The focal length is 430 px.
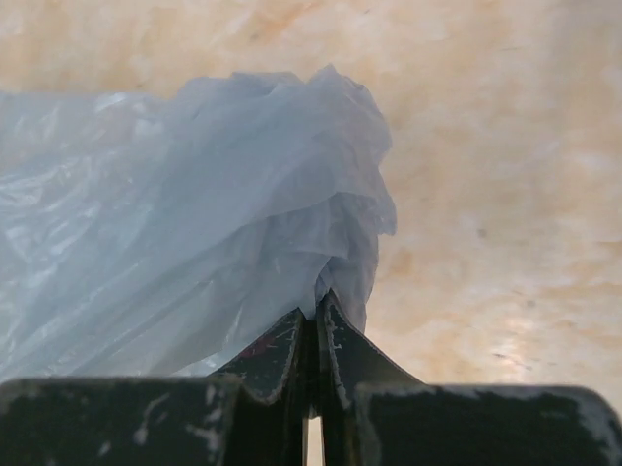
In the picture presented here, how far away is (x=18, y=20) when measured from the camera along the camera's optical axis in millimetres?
376

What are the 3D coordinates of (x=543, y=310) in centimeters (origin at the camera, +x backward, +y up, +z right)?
(-27.4, -5.1, 15.4)

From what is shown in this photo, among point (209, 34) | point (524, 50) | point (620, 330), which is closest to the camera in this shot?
point (620, 330)

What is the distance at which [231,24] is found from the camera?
33.3 cm

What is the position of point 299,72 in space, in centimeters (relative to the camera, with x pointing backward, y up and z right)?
(-31.9, 12.0, -0.8)

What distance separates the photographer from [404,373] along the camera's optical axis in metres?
0.075

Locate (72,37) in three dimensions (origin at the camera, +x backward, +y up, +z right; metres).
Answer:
(-0.364, 0.164, -0.201)

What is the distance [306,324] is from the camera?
109 millimetres

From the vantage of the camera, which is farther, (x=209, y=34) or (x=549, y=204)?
(x=209, y=34)

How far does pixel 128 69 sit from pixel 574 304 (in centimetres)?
37.6

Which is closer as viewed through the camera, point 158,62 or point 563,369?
point 563,369

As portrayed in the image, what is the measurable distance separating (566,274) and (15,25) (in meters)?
0.485

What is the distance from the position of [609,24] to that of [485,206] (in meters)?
0.147

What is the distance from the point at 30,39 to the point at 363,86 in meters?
0.293

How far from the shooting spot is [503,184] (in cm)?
28.4

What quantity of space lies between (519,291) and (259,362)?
246 mm

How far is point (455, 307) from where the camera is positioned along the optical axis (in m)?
0.286

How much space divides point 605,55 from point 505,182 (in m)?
0.107

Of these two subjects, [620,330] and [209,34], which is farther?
[209,34]

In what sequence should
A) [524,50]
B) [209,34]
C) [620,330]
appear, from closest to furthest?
[620,330] < [524,50] < [209,34]

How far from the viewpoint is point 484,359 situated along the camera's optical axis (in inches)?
11.03

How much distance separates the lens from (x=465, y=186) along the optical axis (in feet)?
0.950

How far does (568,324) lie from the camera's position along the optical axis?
0.270m
